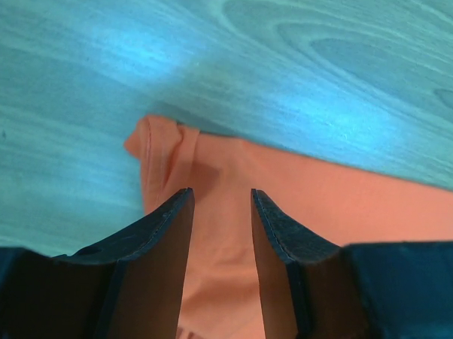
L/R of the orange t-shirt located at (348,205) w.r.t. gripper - right
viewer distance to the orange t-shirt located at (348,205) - 0.21 metres
